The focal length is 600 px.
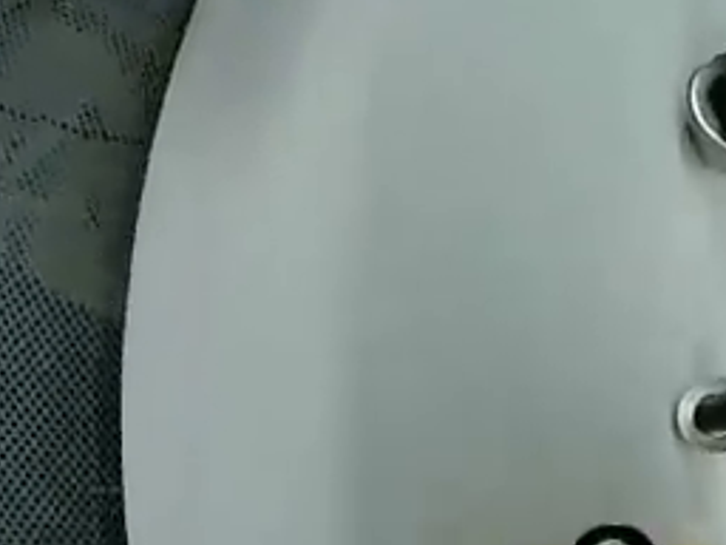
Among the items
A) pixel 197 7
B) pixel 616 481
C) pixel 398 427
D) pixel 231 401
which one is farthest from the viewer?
pixel 197 7

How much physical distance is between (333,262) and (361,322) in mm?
22

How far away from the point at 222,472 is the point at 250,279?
0.202 feet

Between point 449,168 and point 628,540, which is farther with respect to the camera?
point 449,168

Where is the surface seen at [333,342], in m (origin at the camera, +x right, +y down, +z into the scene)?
(-0.009, 0.020, 0.179)

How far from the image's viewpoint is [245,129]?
21.8 cm

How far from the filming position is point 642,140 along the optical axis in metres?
0.17

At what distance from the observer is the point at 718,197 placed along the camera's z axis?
15.2 centimetres

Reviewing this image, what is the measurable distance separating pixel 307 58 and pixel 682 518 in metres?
0.20

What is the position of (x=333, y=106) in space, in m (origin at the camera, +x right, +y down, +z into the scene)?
(-0.013, -0.057, 0.207)

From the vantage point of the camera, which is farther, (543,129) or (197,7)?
(197,7)

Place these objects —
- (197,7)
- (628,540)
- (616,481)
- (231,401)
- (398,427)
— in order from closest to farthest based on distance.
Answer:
(628,540) < (616,481) < (398,427) < (231,401) < (197,7)

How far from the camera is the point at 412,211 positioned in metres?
0.18

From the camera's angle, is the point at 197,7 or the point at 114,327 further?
the point at 197,7

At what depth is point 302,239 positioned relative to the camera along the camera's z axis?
0.19 meters

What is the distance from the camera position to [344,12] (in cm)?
22.2

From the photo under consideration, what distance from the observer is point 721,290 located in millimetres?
144

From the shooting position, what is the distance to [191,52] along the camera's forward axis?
24.5 centimetres

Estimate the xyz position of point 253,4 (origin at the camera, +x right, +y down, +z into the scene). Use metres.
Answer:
(-0.056, -0.114, 0.242)

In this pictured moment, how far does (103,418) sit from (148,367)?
36 mm

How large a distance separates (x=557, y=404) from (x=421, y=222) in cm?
6.8

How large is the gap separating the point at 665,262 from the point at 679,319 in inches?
0.68

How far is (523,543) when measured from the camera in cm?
14.4
